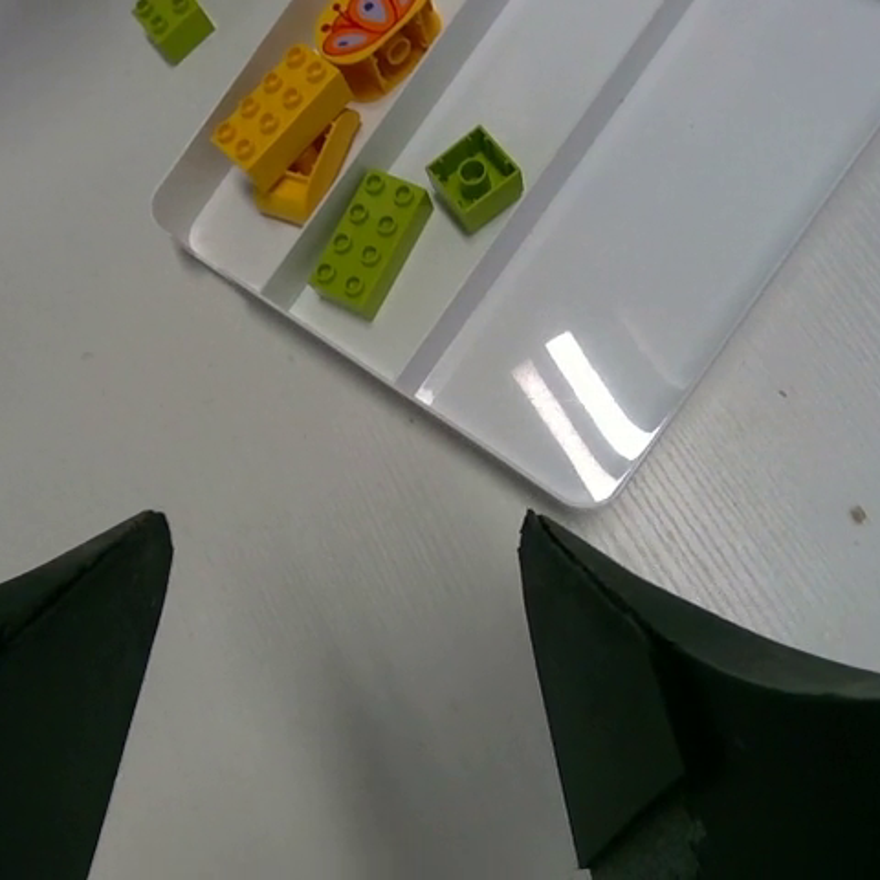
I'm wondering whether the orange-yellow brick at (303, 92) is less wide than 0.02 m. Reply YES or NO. NO
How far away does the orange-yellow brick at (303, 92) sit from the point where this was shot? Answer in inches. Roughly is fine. about 13 in
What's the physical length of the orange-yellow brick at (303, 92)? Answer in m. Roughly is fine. about 0.06 m
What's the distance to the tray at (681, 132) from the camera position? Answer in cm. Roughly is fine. about 32 cm
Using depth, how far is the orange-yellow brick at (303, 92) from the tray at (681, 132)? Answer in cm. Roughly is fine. about 17 cm
